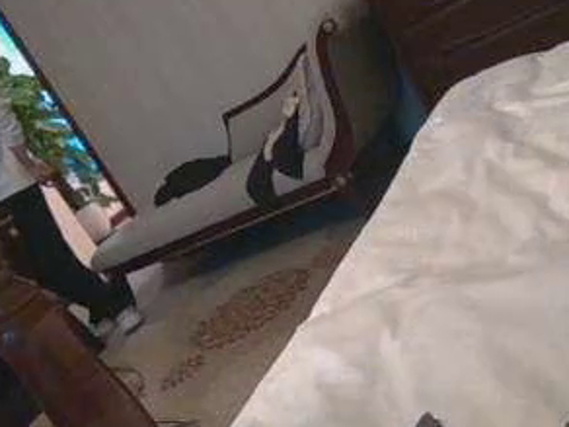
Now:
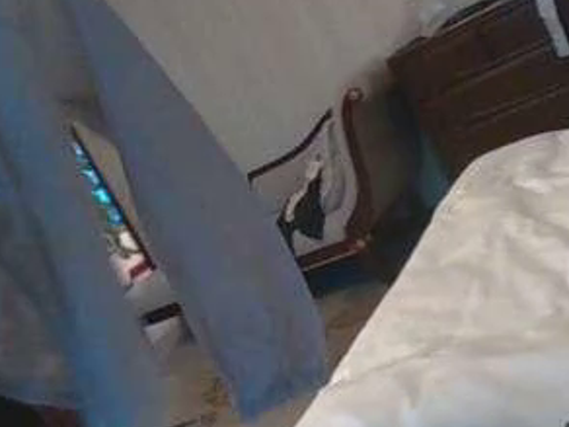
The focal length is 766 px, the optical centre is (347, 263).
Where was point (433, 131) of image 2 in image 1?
[411, 62]
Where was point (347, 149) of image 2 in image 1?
[323, 83]
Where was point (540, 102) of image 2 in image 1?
[520, 27]
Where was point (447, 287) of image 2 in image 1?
[426, 215]
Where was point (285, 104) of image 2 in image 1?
[259, 40]
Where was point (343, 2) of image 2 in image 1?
out of view
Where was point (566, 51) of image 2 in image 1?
out of view
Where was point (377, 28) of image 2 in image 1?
out of view
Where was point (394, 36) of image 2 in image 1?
out of view
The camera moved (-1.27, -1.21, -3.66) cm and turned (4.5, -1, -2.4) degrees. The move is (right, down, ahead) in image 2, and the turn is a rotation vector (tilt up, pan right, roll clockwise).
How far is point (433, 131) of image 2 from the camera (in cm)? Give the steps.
Match in image 1: (411, 62)
Lens distortion: small
Without the rotation = (411, 62) rotated by (-4.5, 1, 2.4) degrees = (430, 128)
Parallax in x = 430 - 433 = -3 px, too small to triangulate
Depth ≈ 330.4 cm
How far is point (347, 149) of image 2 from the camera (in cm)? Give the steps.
Match in image 1: (323, 83)
Lens distortion: small
Without the rotation = (323, 83) rotated by (-4.5, 1, 2.4) degrees = (343, 145)
Parallax in x = 343 - 347 = -4 px, too small to triangulate
Depth ≈ 319.3 cm
